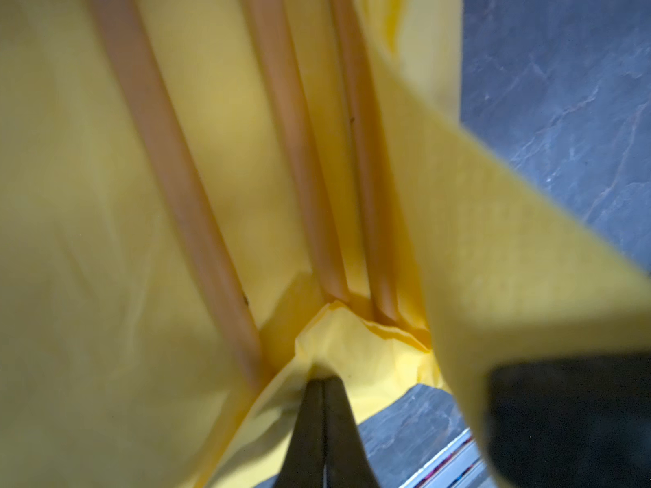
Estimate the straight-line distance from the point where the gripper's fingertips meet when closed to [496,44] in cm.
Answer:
13.0

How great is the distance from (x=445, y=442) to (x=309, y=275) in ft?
0.462

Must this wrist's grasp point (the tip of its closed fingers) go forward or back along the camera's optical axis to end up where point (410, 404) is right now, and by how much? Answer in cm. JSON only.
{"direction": "forward", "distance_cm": 3.8}

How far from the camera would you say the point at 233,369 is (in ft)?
0.270

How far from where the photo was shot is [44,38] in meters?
0.047

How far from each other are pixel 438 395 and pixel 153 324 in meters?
0.134

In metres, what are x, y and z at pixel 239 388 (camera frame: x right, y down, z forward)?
(-0.027, 0.042, 0.086)

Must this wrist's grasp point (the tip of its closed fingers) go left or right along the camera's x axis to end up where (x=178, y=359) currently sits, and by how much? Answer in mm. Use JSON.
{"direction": "left", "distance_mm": 37}

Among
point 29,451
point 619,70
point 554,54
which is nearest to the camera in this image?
point 29,451

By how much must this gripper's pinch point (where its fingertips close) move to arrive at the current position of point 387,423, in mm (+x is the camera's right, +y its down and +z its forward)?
(31, 28, 34)

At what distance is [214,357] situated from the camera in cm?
7.8

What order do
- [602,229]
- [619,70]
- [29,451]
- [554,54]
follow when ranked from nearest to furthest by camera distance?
[29,451] < [554,54] < [619,70] < [602,229]

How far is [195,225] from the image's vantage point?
6.7 cm

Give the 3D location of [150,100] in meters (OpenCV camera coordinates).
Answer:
(-0.036, -0.028, 0.056)

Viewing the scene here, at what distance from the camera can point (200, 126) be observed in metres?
0.061

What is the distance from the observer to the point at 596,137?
0.139m

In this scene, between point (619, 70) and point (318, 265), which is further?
point (619, 70)

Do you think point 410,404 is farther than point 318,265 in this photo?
Yes

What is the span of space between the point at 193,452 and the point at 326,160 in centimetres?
9.4

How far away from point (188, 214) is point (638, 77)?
0.218 m

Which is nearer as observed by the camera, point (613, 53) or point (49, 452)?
point (49, 452)

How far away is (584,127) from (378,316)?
0.435 ft

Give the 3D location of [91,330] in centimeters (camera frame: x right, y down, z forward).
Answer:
(-5.6, 1.9, 6.4)

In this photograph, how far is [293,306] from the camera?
0.086 m

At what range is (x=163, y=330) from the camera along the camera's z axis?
7.1 centimetres

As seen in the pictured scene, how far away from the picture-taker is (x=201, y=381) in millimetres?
79
